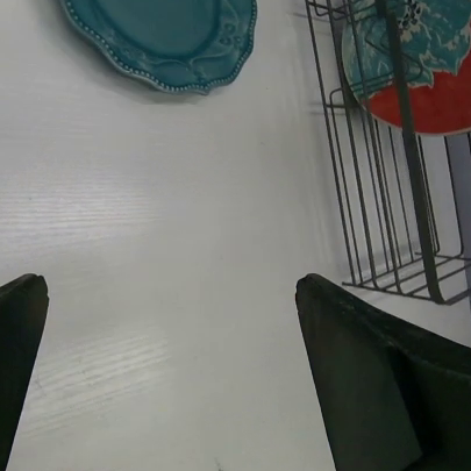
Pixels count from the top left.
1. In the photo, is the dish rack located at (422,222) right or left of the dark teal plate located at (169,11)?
right
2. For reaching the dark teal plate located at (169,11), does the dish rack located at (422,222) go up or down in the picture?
up
